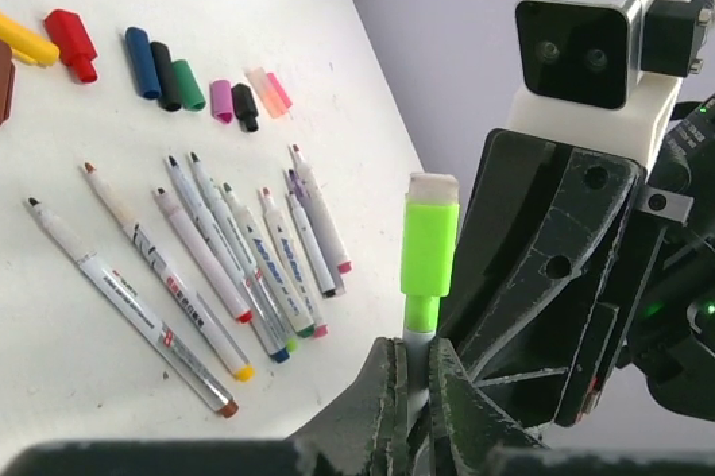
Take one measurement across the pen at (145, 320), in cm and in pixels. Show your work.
Real span ≈ 13.1 cm
Opposite edges: (30, 198), (233, 414)
Apparent span = √((233 − 30)² + (414 − 198)²) = 296 px
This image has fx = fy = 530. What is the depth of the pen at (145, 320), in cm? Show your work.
Depth = focal length × real span ÷ apparent span = 530 × 13.1 ÷ 296 = 23.5 cm
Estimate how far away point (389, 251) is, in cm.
52.4
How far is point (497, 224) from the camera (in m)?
0.18
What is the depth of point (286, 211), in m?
0.39
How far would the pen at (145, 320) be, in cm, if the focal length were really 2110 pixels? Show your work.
Depth = focal length × real span ÷ apparent span = 2110 × 13.1 ÷ 296 = 93.4 cm
